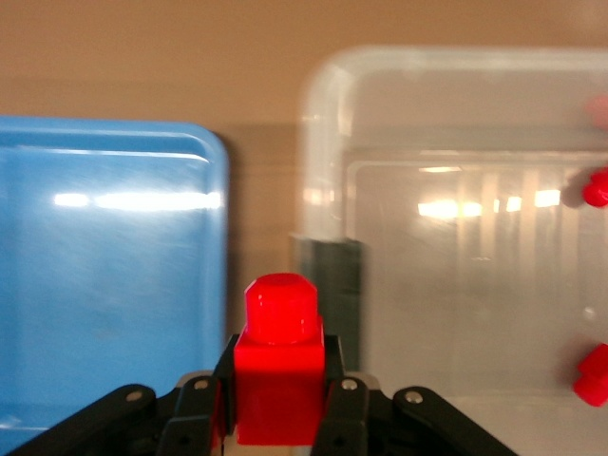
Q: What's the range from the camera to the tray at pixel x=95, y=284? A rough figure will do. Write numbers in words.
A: Fourteen inches
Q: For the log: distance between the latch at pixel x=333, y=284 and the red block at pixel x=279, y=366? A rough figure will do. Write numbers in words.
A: Three inches
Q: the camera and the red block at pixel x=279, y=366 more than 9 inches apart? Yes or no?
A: No
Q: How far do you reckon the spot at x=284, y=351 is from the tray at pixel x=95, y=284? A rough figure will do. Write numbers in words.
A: Twelve inches
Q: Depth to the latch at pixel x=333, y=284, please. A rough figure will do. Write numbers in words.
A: Eight inches
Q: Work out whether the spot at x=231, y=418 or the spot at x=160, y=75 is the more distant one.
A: The spot at x=160, y=75
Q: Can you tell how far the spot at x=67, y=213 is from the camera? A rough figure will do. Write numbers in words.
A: Fourteen inches
